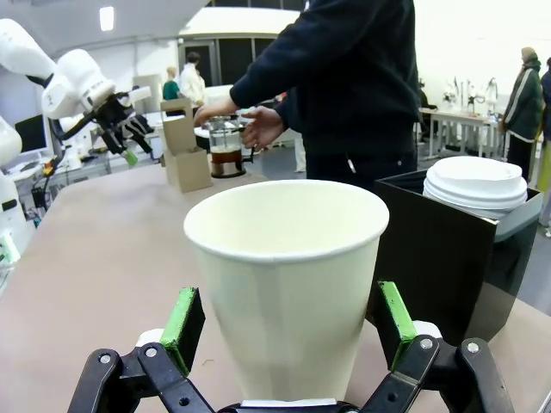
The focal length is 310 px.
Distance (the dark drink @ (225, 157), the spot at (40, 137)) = 284 centimetres.
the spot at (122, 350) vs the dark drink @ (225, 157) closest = The spot at (122, 350).
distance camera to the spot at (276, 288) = 10 centimetres.
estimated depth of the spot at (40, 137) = 247 centimetres.
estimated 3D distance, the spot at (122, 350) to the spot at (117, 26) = 565 centimetres.
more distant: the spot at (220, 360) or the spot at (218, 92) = The spot at (218, 92).
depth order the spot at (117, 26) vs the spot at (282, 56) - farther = The spot at (117, 26).
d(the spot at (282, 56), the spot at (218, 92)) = 485 centimetres.
